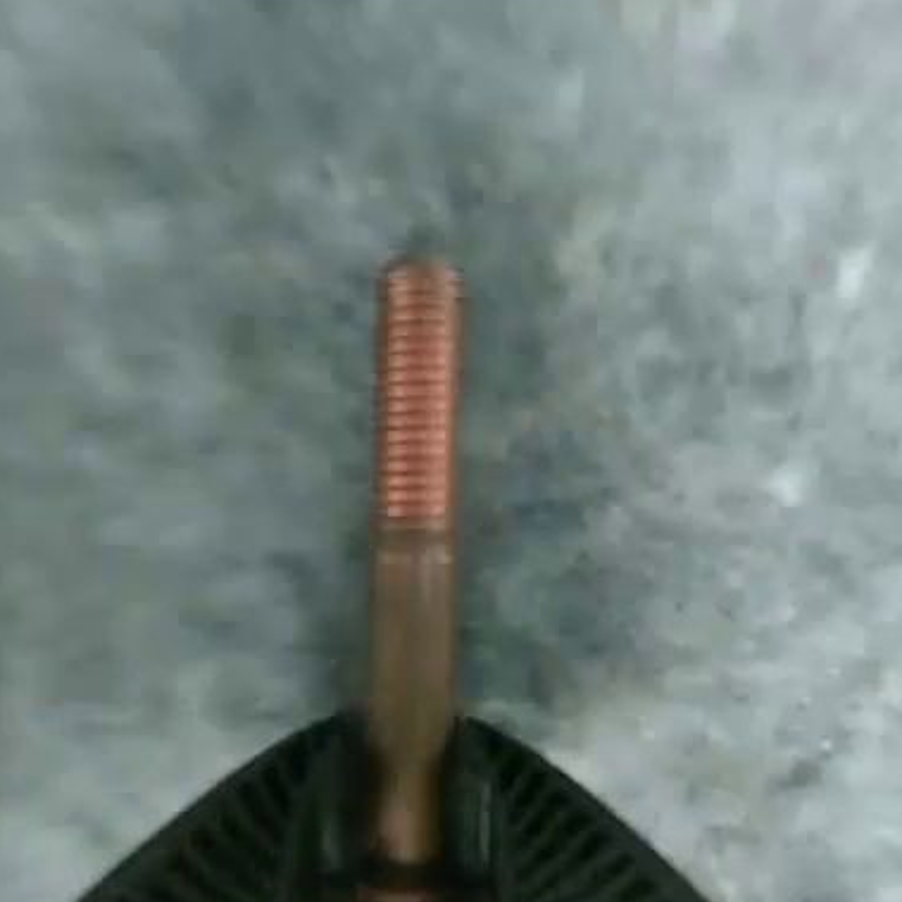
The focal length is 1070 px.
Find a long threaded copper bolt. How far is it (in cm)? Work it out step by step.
Position in the image: (410, 717)
Endpoints: (407, 862), (422, 261)
Size in pixels = √((422 − 407)² + (862 − 261)²) = 601 px
Physical size ≈ 6.9 cm
Depth = focal length × physical size / size in pixels = 1070 × 6.9 / 601 = 12.3 cm
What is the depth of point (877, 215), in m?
0.133
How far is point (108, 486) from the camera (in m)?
0.131
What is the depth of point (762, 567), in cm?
13.2
